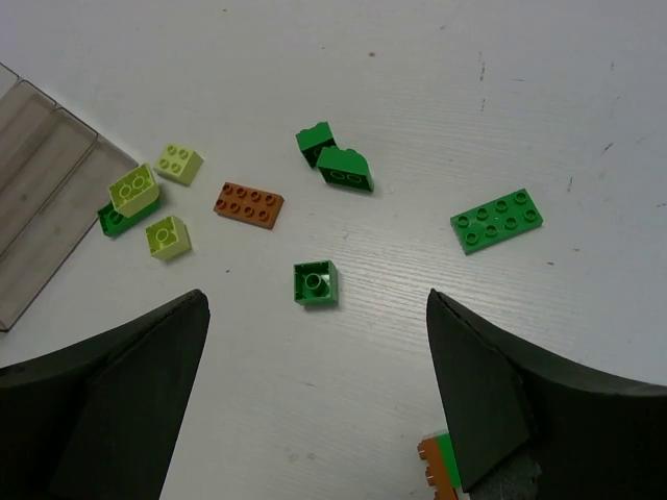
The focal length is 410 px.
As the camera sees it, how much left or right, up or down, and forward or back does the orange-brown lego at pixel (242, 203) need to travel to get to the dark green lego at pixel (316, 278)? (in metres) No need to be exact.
right: 0.07, down: 0.07, back: 0.05
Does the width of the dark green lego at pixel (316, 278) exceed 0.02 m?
Yes
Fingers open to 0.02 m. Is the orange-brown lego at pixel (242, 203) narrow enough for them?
No
